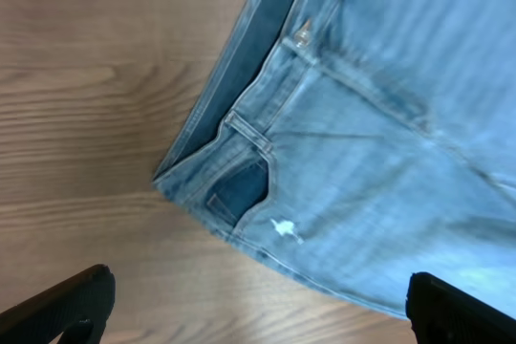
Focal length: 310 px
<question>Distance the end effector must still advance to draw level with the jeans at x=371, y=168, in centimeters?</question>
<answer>23.9 cm</answer>
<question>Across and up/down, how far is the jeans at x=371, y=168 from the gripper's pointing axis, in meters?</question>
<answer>Right: 0.120 m, down: 0.075 m</answer>
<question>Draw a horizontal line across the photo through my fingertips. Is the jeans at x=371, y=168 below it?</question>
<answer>No</answer>
